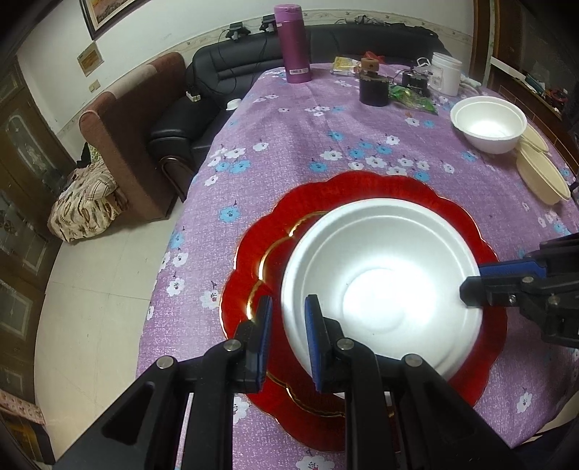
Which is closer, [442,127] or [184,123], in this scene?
[442,127]

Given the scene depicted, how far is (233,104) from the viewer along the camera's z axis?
3.959 ft

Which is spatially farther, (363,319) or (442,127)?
(442,127)

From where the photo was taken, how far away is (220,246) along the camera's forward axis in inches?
8.24

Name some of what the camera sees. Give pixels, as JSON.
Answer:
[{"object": "purple flask", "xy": [292, 43]}]

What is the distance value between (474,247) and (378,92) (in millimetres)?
337

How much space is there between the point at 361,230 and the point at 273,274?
7.3cm

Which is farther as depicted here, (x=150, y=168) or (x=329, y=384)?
(x=150, y=168)

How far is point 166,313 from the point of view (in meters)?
0.179

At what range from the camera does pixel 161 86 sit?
3.284 feet

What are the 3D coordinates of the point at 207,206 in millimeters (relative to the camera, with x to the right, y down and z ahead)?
(-93, -42, 241)

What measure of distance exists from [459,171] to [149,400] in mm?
369

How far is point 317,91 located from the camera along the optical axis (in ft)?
1.310

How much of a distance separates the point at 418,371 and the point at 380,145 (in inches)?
11.55

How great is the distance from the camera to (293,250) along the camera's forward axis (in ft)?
0.578

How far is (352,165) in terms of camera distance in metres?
0.255

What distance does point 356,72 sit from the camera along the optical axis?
1.389ft

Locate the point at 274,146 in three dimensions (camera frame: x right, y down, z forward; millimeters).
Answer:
(-19, -131, 280)
